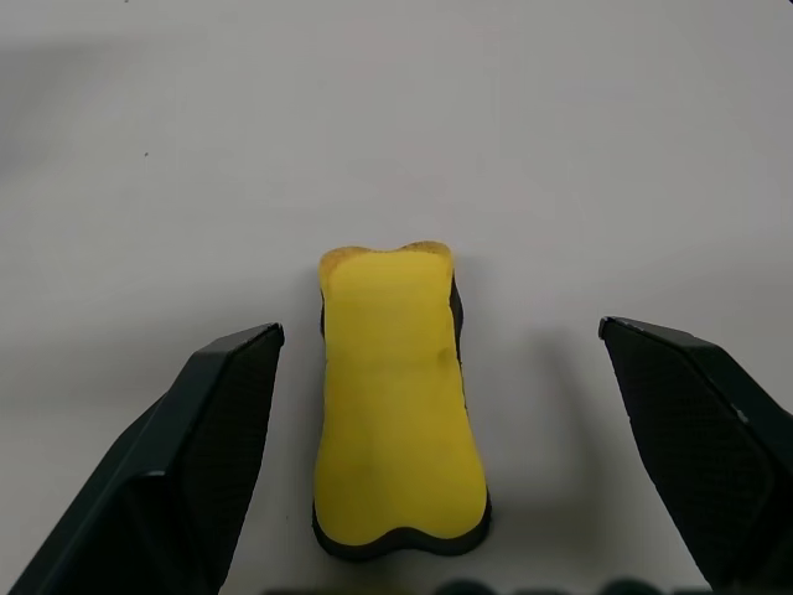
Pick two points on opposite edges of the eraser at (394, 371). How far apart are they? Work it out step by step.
True size: about 6.7 cm
Opposite edges: (389, 251), (403, 548)
Apparent size = sqrt((403 - 389)^2 + (548 - 251)^2) = 297 px
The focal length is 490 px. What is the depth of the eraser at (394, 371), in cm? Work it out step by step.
Distance = focal length * true size / apparent size = 490 * 6.7 / 297 = 11.1 cm
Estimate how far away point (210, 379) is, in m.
0.071
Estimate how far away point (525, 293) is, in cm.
13.5
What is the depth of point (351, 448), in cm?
10.1
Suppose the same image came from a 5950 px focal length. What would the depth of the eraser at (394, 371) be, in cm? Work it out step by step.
Distance = focal length * true size / apparent size = 5950 * 6.7 / 297 = 134.2 cm
